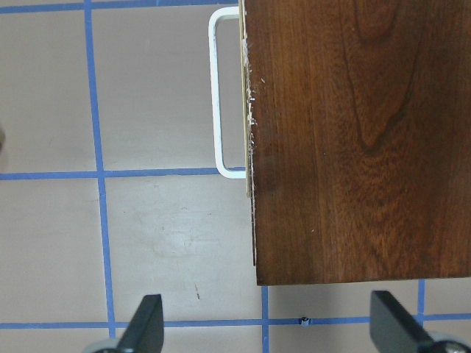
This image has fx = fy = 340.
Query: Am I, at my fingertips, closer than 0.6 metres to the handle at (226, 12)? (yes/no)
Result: yes
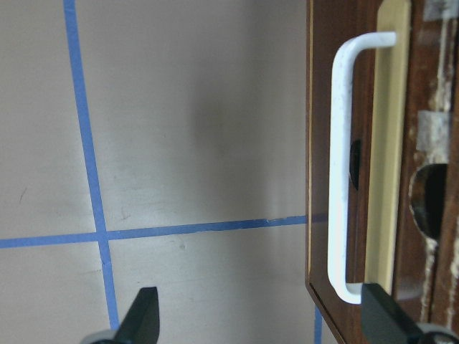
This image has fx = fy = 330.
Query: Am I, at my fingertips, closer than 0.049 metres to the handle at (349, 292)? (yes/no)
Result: no
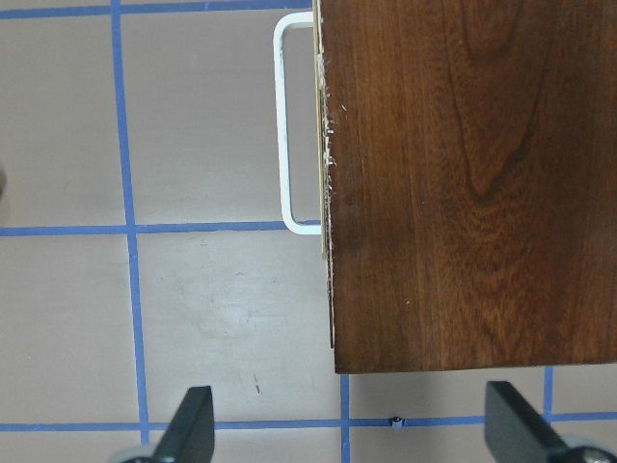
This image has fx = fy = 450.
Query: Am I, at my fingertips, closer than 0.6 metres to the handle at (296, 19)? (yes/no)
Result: yes
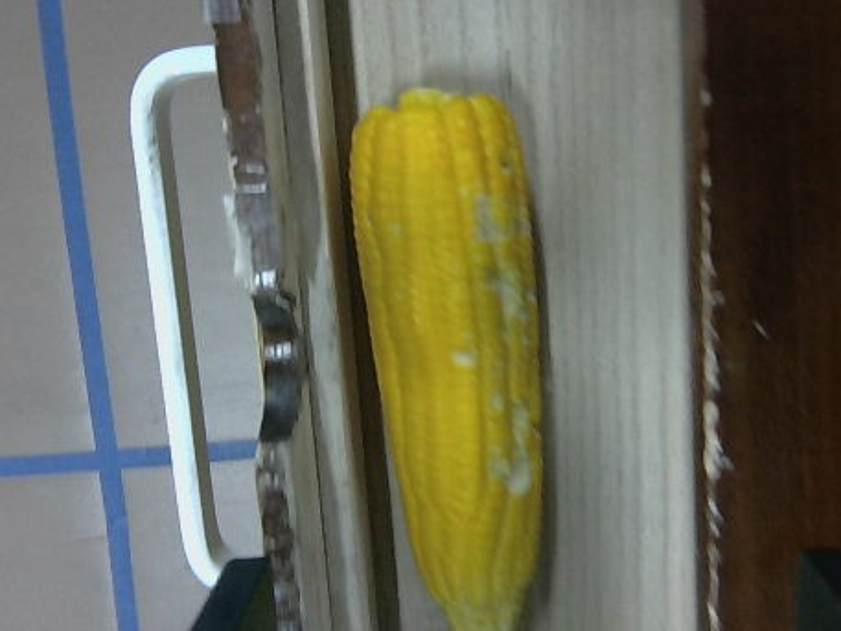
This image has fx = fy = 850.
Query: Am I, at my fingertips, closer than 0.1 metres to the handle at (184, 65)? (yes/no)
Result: no
